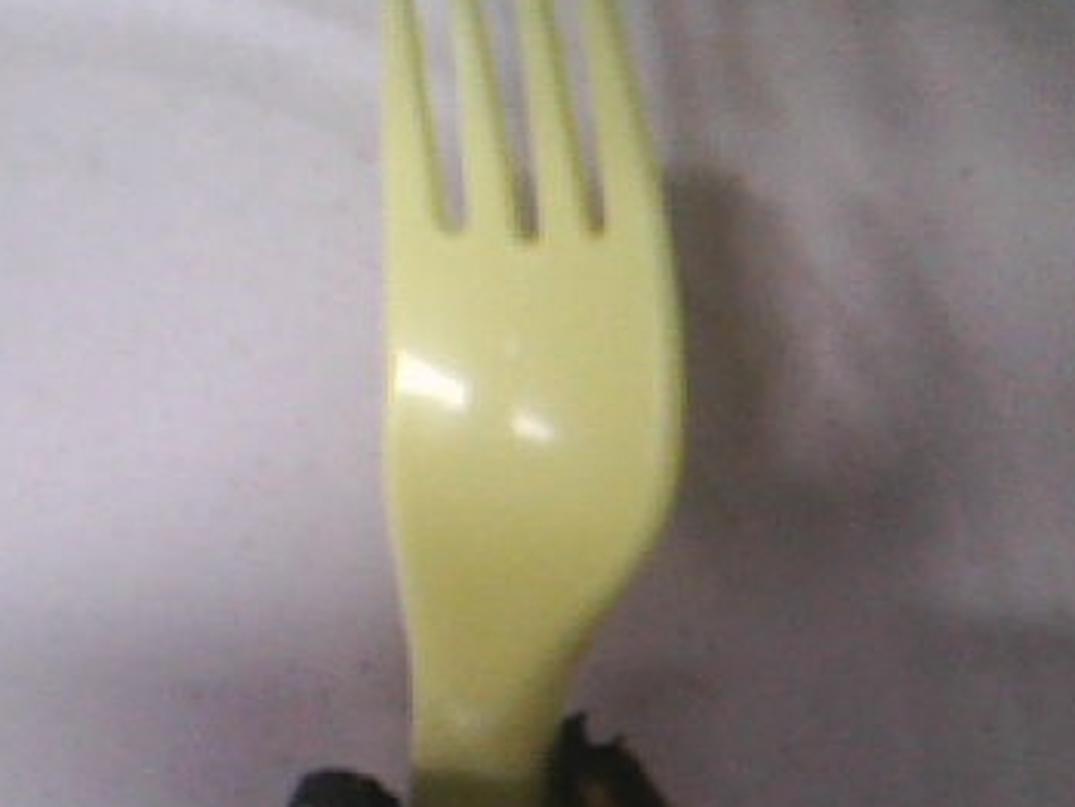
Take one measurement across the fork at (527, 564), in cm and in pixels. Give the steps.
Actual size ≈ 1.8 cm
Edges: (398, 566), (638, 564)
Apparent size = sqrt((638 - 398)^2 + (566 - 564)^2) = 240 px
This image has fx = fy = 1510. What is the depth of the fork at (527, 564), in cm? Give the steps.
Depth = focal length * actual size / apparent size = 1510 * 1.8 / 240 = 11.3 cm
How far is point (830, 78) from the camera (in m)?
0.13
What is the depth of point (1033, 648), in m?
0.13
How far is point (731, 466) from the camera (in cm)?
13.5
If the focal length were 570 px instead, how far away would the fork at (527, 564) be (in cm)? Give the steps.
Depth = focal length * actual size / apparent size = 570 * 1.8 / 240 = 4.3 cm
